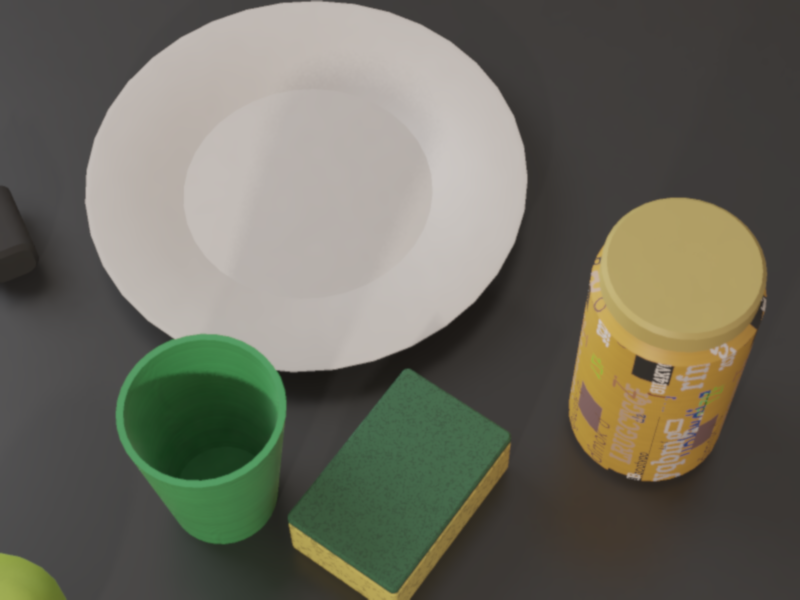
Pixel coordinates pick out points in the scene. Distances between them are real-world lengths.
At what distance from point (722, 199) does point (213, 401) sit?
0.965 feet

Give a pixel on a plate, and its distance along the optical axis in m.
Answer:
(307,184), 0.876 m

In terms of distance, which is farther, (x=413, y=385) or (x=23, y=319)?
(x=23, y=319)

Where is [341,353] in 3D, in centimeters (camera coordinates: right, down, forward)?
(-2.9, 2.6, 81.2)

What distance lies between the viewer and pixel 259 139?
0.891 metres

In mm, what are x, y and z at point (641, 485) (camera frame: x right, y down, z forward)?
(116, 89, 795)

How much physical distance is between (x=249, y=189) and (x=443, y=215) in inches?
4.09

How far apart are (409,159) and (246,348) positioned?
0.197m

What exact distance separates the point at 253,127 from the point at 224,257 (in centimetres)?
8.2

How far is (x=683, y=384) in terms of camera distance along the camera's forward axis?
69.9 cm

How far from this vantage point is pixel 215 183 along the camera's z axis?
2.879 feet

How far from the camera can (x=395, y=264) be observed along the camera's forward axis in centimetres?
85.2

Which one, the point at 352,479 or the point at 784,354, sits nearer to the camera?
the point at 352,479

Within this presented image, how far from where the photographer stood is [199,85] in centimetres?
90.0

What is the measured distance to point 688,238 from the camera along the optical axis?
2.268ft

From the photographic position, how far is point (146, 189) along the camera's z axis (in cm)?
86.8

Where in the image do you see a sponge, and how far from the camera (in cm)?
(400, 489), 75.7 cm

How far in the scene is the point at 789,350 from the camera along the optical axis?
82.9cm
